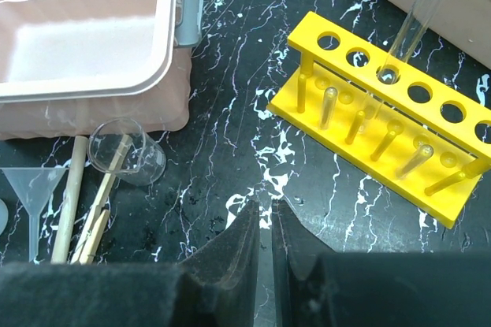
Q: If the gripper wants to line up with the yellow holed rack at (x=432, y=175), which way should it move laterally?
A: right
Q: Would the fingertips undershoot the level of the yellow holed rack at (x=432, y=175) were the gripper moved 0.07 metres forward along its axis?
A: yes
